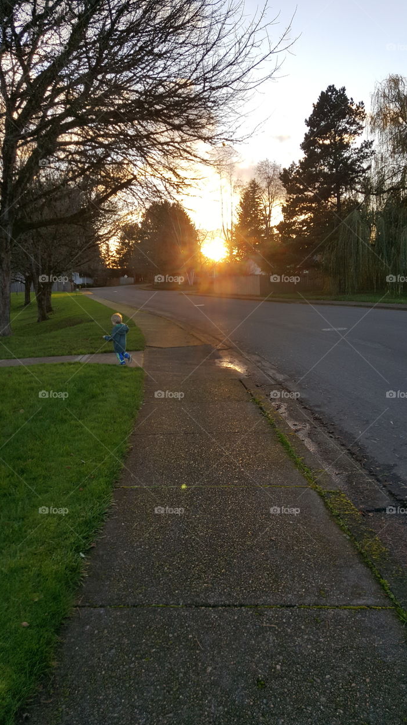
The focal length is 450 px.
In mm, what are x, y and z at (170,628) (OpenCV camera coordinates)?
(-169, 1360, 2293)

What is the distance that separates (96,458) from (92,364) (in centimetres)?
449

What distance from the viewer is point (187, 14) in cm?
760

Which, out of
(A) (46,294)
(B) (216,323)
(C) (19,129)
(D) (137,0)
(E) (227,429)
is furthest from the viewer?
(A) (46,294)

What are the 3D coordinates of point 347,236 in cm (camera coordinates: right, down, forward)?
(860, -752, 2658)

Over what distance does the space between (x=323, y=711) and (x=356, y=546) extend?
4.05 ft

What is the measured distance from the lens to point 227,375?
8.13 meters

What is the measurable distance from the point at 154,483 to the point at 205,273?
175 ft

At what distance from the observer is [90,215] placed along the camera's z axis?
1332cm

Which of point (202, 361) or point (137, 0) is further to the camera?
point (202, 361)

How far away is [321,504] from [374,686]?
159cm

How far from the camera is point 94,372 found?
7832 mm

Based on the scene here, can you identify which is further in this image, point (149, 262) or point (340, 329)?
point (149, 262)

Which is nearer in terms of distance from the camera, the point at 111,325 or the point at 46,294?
the point at 111,325

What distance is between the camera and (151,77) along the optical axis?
804 centimetres

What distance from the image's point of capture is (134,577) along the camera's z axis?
2693 millimetres

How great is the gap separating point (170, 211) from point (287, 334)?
4885 mm

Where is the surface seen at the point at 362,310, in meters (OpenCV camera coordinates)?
(7.10, -2.32, 19.95)

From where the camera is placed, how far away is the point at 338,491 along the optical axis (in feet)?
12.2

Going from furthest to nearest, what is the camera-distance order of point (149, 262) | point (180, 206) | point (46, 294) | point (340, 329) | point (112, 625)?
point (149, 262) → point (46, 294) → point (340, 329) → point (180, 206) → point (112, 625)

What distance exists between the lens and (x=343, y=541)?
9.91 feet

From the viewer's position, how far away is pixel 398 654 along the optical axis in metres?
2.10

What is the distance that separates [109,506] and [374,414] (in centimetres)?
365
